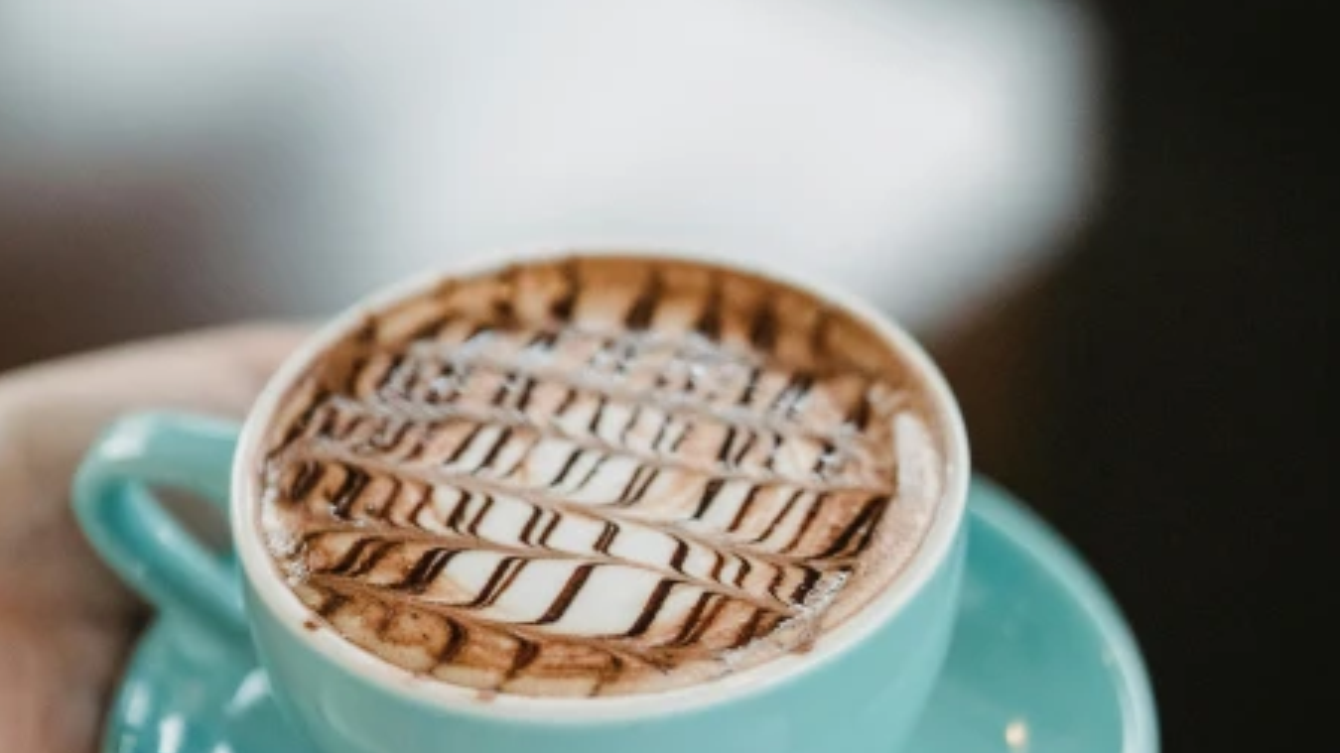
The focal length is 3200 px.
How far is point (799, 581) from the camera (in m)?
0.43
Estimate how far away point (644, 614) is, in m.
0.43
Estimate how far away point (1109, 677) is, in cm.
48.3
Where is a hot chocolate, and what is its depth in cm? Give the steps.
Pixel: (600, 474)
Edge pixels: (260, 498), (945, 450)
Apparent size = sqrt((945 - 260)^2 + (498 - 450)^2) = 687 px
Actual size ≈ 9.8 cm
Depth = focal length * actual size / apparent size = 3200 * 9.8 / 687 = 45.6 cm
